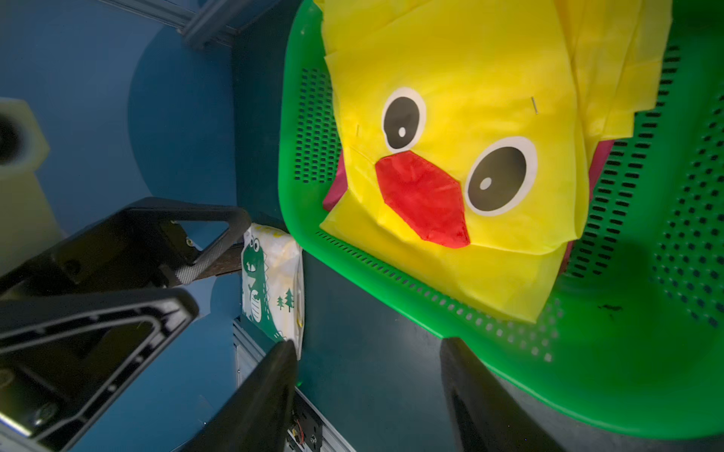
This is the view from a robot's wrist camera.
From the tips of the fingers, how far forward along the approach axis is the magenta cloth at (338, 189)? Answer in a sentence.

The approach-axis offset between the TCP and the magenta cloth at (338, 189) is 25.6 cm.

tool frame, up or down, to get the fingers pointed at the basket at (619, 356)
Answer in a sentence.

To aim directly at the basket at (619, 356), the end effector must shift, in its own frame, down.

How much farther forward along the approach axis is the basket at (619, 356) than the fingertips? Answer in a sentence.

The approach depth from the fingertips to the basket at (619, 356) is about 3.6 cm.

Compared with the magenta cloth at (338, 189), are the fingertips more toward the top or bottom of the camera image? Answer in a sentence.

The fingertips are nearer the bottom of the camera image than the magenta cloth at (338, 189).

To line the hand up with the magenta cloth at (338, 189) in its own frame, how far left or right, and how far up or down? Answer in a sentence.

In the end effector's frame, pointing the fingers straight at the magenta cloth at (338, 189) calls for a shift of 3.2 cm left and 3.0 cm down.

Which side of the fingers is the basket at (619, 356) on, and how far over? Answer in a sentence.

To be in line with the basket at (619, 356), the fingertips should slide 14.9 cm right.

